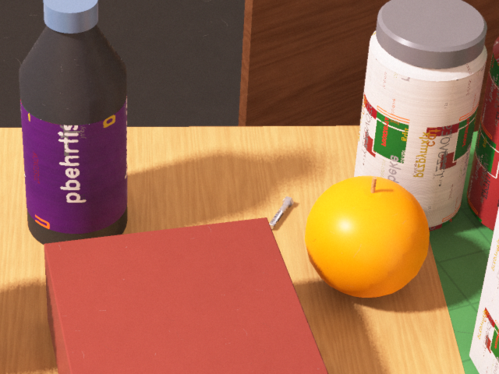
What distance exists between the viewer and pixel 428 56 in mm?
825

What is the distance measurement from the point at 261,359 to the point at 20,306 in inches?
6.88

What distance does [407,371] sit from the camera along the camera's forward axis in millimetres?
816

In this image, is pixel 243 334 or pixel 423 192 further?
pixel 423 192

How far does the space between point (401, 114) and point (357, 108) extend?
97.0cm

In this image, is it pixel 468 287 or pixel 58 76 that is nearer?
pixel 58 76

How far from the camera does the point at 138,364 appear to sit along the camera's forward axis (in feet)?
2.391

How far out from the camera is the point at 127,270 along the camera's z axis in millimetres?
783

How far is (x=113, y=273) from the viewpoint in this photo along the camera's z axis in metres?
0.781

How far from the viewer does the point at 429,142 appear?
0.859 meters

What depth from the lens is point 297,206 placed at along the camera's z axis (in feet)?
3.039

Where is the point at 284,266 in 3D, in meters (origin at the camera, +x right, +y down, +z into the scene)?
(0.019, 0.043, 0.792)

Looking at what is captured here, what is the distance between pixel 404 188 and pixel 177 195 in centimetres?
15.8

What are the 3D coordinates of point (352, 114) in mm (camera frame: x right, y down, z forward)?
(128, -90, 1818)

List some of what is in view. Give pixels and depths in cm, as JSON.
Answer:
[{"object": "bottle", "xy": [74, 128], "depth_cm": 82.3}]

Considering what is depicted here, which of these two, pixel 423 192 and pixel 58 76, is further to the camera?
pixel 423 192

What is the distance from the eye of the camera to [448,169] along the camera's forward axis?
87.7 cm

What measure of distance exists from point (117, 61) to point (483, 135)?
0.228 metres
